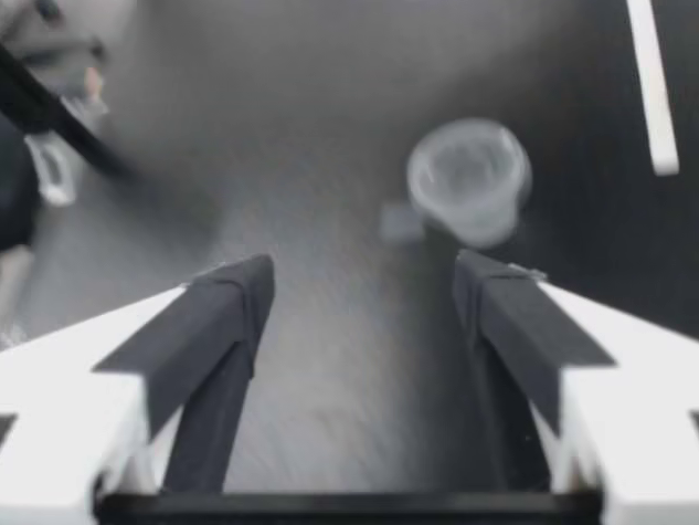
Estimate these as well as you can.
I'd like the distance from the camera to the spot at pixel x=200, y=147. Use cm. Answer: About 37.8 cm.
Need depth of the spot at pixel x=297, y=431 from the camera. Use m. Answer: About 0.273 m.
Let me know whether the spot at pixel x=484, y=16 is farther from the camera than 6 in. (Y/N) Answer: Y.
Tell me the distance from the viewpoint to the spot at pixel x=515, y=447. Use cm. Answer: About 9.8 cm.
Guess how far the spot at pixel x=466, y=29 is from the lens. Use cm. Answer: About 35.4 cm.
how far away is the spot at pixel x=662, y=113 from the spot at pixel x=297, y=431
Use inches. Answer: About 7.8 in.
